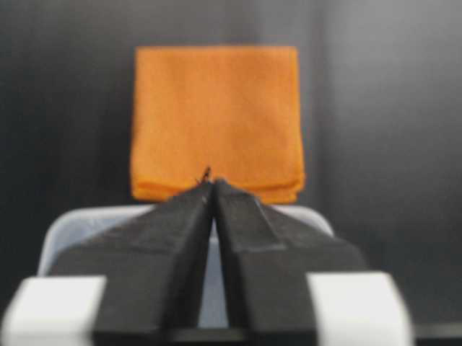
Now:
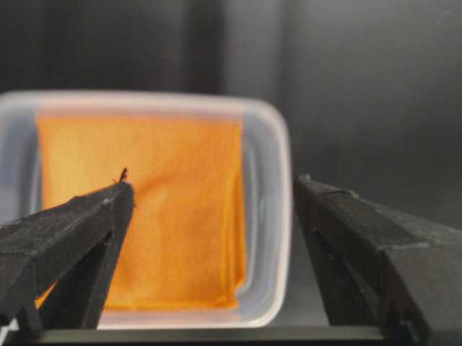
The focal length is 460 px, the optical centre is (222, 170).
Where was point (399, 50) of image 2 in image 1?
[433, 147]
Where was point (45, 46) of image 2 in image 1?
[100, 162]
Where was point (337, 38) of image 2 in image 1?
[371, 140]
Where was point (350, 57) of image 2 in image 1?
[386, 156]
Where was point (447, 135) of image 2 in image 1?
out of view
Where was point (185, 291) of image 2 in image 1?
out of view
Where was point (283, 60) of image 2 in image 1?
[321, 163]
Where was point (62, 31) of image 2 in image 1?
[115, 147]
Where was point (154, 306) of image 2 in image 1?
out of view
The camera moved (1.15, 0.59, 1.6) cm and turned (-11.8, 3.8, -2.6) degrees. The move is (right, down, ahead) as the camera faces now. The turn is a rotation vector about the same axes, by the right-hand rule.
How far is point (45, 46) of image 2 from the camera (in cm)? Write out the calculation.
In image 1: (100, 162)
Lens distortion: small
Without the rotation = (100, 162) rotated by (11.8, -3.8, 2.6) degrees = (66, 58)
Parallax in x = 66 - 45 = 21 px
Pixels from centre = 66 - 222 = -156 px
Depth = (focal length * move right - pixels from centre * move ahead) / parallax = (460 * 1.15 - (-156) * 1.6) / 21 = (529 - (-249.6)) / 21 = 778.6 / 21 = 37.1 cm
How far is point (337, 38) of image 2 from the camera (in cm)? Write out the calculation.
In image 1: (371, 140)
Lens distortion: small
Without the rotation = (371, 140) rotated by (11.8, -3.8, 2.6) degrees = (346, 50)
Parallax in y = 50 - 38 = 12 px
Pixels from centre = 50 - 170 = -120 px
Depth = (focal length * move down - pixels from centre * move ahead) / parallax = (460 * 0.59 - (-120) * 1.6) / 12 = (271.4 - (-192)) / 12 = 463.4 / 12 = 38.6 cm
